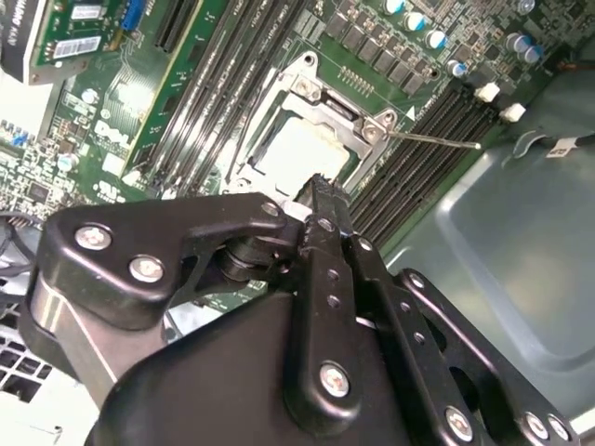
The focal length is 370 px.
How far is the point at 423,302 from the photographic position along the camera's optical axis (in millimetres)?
110

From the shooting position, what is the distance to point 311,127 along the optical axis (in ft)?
0.686

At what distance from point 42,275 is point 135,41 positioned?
16.7 cm

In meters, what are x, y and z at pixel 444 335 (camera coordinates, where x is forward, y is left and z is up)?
(0.103, -0.042, -0.032)

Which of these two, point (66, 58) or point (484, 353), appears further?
point (66, 58)

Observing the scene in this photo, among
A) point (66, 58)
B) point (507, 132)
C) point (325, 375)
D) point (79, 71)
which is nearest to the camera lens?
point (325, 375)

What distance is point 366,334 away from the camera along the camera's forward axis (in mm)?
89

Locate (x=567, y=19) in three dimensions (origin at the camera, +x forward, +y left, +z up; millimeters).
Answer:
(188, -140, 104)

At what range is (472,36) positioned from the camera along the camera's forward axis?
0.191 metres

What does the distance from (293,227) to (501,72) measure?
0.533 ft

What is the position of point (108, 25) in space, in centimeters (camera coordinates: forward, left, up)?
(16.6, 8.5, 8.9)

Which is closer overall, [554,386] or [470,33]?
[554,386]

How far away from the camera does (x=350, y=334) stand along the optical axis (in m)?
0.075

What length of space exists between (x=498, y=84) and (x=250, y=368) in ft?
0.676

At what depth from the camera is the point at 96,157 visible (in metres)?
0.224

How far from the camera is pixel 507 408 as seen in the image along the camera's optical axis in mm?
82

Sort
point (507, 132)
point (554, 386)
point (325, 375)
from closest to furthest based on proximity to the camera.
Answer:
point (325, 375) < point (554, 386) < point (507, 132)

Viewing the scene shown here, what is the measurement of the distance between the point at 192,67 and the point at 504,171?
0.182 meters

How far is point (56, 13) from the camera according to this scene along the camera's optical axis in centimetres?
12.7

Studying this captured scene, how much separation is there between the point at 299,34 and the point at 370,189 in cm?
9.9

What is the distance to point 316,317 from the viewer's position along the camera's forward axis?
7.5cm

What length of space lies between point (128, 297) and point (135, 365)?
11 mm

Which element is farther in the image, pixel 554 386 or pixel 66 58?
pixel 66 58
